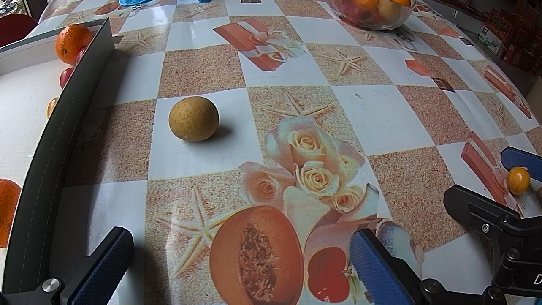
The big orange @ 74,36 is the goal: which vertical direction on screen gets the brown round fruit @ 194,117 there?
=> Up.
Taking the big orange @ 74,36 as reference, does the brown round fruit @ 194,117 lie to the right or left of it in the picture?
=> Right.
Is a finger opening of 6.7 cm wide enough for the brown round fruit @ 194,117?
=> Yes.
